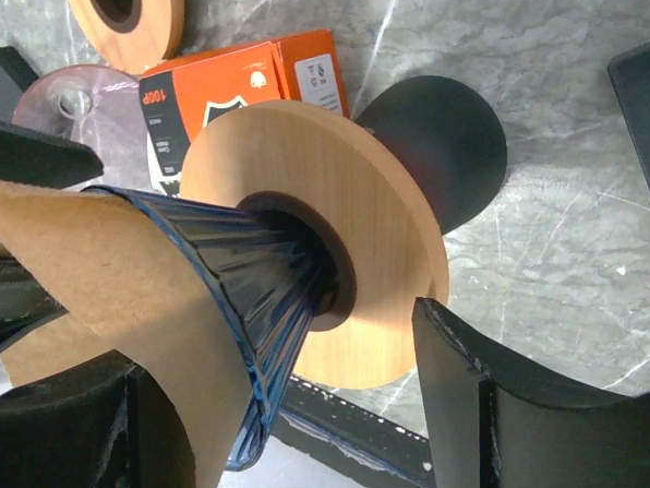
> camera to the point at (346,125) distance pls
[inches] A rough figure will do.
Roughly 6 inches
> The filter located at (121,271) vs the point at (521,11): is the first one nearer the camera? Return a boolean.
True
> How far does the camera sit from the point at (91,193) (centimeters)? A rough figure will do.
Roughly 11 centimeters
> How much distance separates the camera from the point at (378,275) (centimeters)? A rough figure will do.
Roughly 16 centimeters
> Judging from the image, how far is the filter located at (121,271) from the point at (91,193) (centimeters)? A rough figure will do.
Roughly 2 centimeters
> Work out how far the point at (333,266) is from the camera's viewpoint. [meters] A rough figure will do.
Roughly 0.18 meters
